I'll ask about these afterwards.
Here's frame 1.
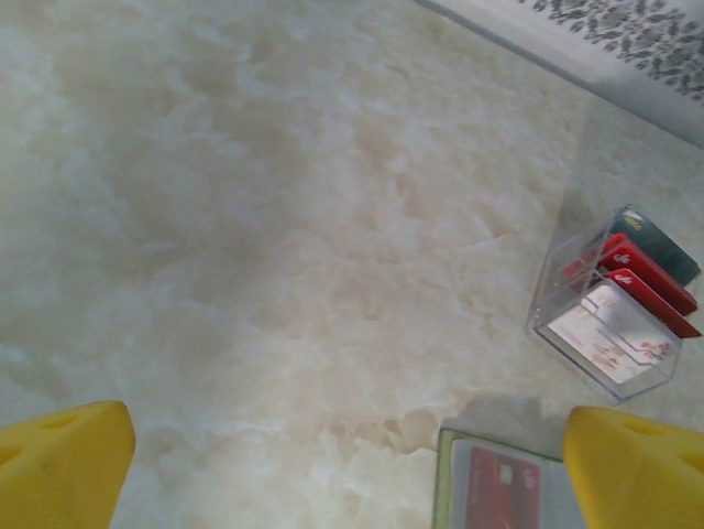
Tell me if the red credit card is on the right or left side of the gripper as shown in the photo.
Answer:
right
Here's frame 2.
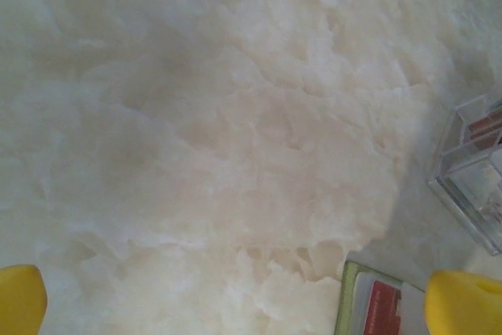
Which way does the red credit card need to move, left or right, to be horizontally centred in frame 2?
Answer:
left
